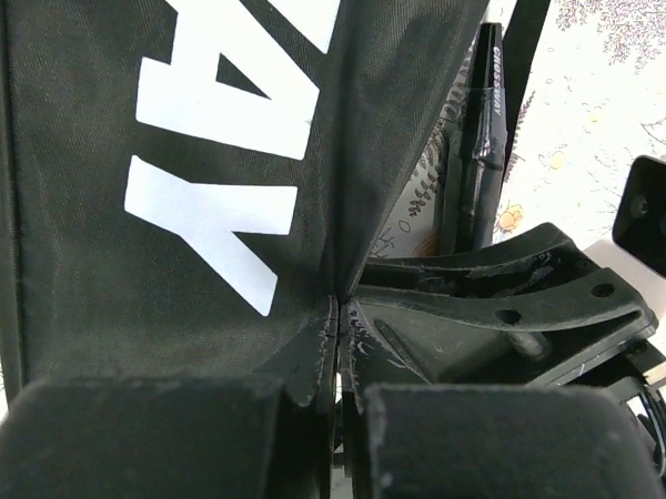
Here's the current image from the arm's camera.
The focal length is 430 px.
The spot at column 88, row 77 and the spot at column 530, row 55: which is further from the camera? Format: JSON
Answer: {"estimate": "spot at column 530, row 55"}
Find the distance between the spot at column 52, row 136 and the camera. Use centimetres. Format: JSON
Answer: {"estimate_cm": 11.4}
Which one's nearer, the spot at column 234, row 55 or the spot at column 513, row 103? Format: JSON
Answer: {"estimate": "spot at column 234, row 55"}
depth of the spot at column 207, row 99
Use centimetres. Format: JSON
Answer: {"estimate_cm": 12.0}
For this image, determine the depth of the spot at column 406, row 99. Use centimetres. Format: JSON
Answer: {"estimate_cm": 13.3}
